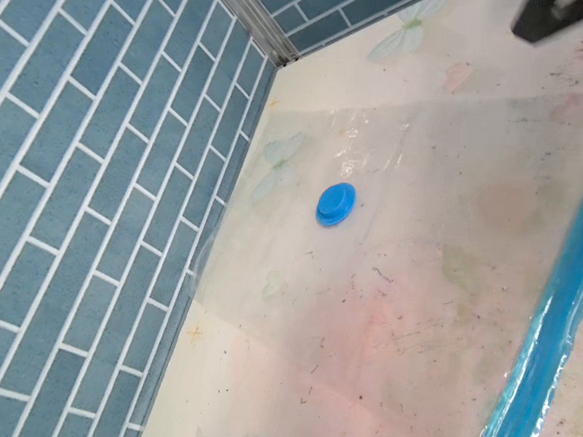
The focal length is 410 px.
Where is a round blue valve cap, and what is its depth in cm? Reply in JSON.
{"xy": [339, 196], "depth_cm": 46.4}
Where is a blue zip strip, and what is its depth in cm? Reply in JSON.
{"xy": [520, 414], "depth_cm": 27.8}
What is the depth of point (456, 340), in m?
0.326
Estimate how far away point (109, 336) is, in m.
0.521
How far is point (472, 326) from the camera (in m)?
0.323
